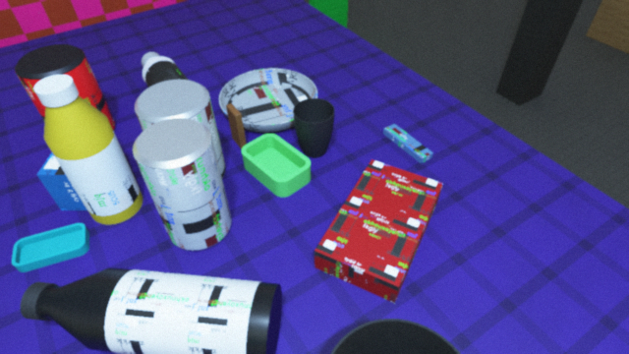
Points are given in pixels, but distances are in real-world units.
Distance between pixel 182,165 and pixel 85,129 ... 107 mm
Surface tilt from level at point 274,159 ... 0 degrees
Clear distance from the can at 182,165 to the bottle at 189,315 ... 48 mm
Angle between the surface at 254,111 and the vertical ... 90 degrees
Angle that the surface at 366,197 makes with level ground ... 0 degrees
